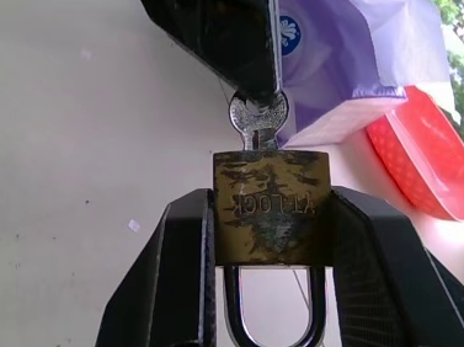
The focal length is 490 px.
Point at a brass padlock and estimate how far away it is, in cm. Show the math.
Position in the image: (270, 191)
Edge pixels: (272, 150), (272, 263)
Size in pixels = 263 - 150 = 113 px
Actual size ≈ 2.2 cm
Depth = focal length · actual size / size in pixels = 490 · 2.2 / 113 = 9.5 cm
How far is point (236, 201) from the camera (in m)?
0.095
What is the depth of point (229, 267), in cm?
9.7
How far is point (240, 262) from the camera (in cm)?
9.3
